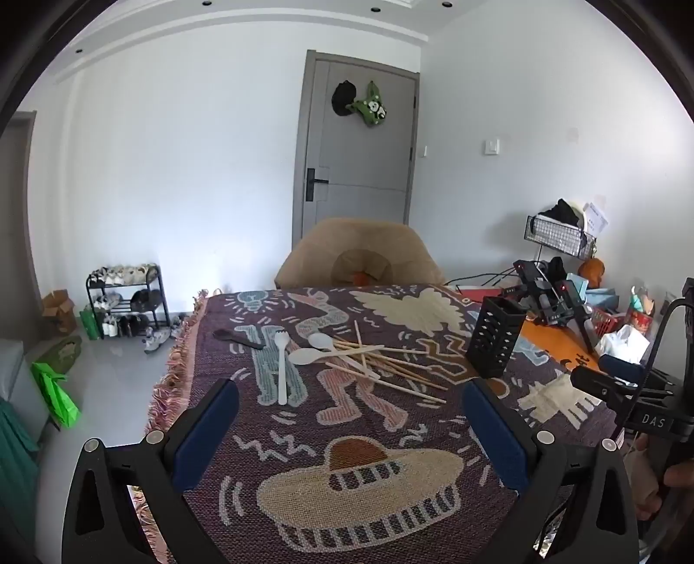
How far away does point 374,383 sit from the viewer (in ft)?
1.261

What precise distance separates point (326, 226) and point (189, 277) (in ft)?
4.360

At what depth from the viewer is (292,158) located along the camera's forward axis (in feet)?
5.153

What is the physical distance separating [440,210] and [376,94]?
0.958 meters

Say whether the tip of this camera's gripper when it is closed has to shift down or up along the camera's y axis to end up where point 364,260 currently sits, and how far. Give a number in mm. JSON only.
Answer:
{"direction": "up", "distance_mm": 178}

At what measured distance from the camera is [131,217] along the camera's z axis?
135.5cm

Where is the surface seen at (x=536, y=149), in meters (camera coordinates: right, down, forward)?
(0.808, -0.655, 0.798)

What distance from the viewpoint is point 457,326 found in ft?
1.854

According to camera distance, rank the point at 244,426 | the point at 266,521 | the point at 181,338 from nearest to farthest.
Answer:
the point at 266,521 → the point at 244,426 → the point at 181,338

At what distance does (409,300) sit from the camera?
0.679 metres

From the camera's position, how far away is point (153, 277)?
1.477 meters

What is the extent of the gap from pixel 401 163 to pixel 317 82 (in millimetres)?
874

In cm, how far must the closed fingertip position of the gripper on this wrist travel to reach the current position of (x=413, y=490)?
19.7

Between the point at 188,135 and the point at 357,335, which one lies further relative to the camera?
the point at 188,135

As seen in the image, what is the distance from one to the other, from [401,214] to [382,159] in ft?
1.498

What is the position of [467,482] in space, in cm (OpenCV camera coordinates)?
(13.2, 20.1, 22.6)

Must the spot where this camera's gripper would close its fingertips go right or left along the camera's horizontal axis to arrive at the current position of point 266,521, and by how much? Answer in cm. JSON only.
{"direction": "left", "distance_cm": 7.7}

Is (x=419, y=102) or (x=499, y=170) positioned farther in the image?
(x=419, y=102)

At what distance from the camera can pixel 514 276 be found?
2.804ft

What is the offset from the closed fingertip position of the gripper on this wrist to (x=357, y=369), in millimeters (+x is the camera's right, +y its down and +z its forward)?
(13, 71, 280)

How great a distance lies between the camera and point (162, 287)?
1.612m

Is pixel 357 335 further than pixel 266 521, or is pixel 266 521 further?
pixel 357 335

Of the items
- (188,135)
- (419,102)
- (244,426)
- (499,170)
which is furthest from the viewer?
(419,102)

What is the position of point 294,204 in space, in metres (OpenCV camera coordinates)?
(-0.374, -0.663, 1.711)

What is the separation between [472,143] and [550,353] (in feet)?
4.079

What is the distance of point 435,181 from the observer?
1.573m

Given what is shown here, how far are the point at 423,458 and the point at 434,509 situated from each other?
0.069 metres
